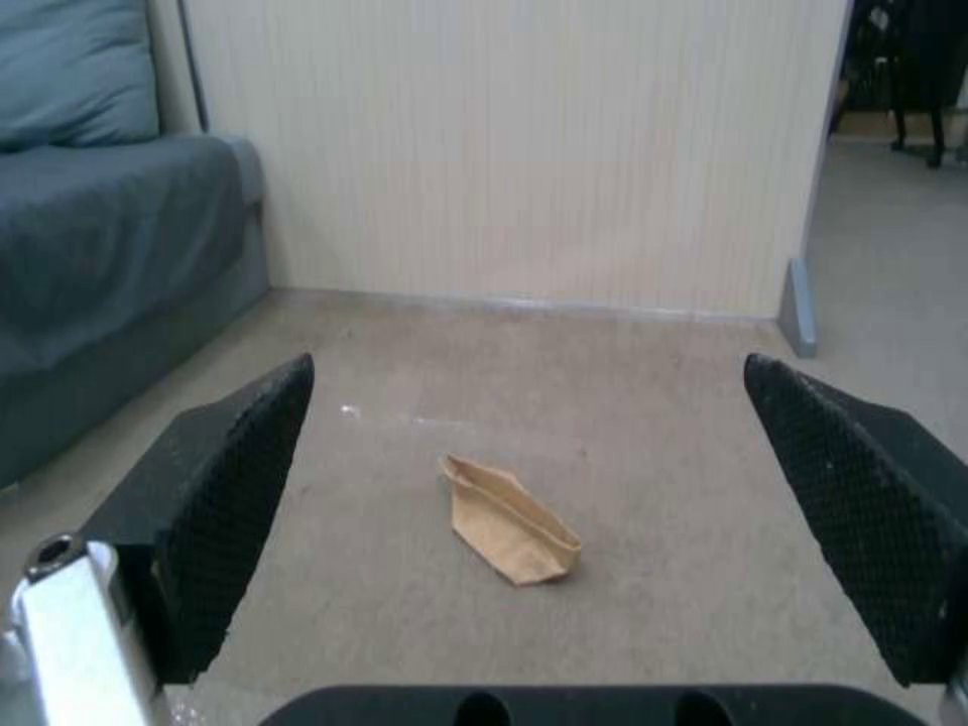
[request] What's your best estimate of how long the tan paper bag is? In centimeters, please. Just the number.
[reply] 20.3
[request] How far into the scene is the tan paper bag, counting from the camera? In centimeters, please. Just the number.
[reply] 56.4
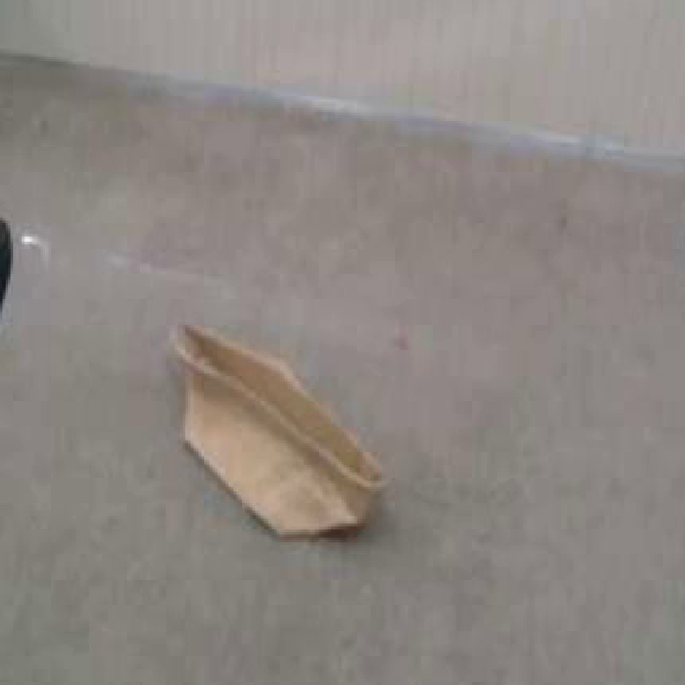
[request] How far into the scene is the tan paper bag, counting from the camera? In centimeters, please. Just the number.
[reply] 59.3
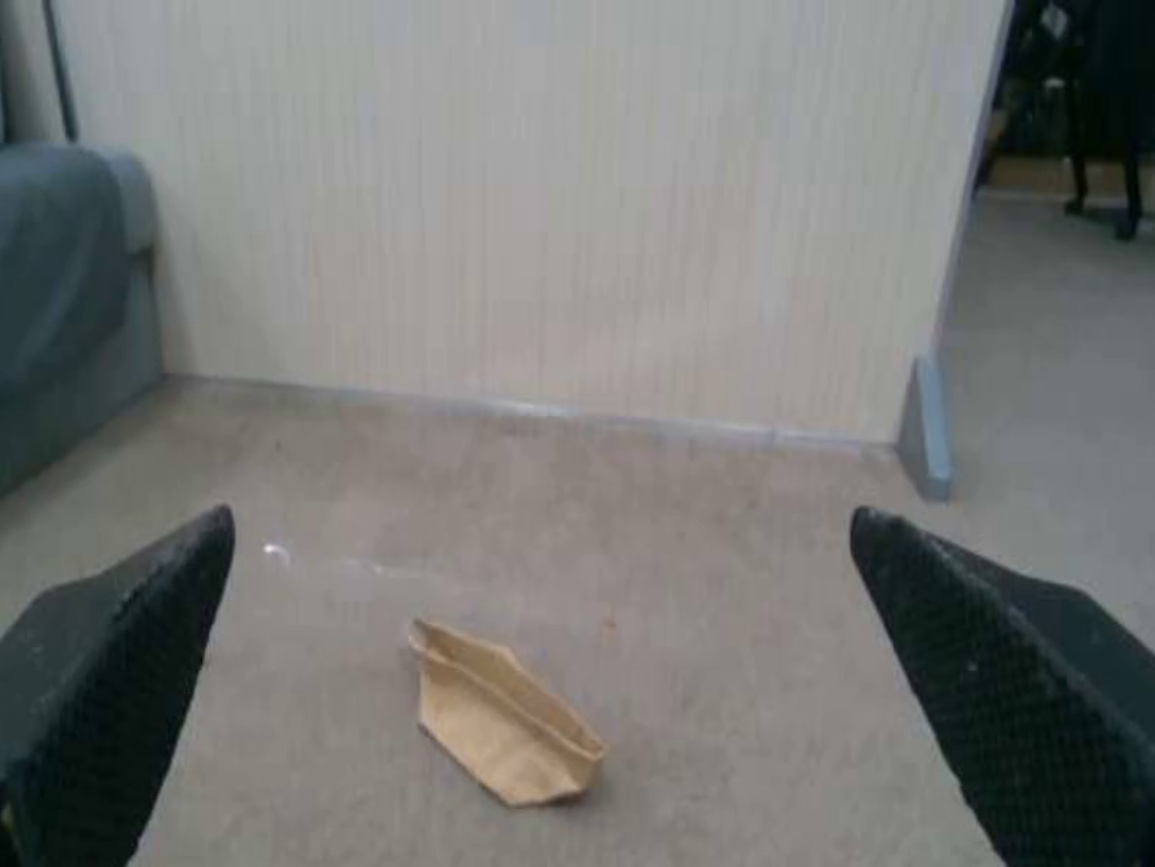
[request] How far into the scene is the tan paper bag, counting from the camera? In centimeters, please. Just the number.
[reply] 57.7
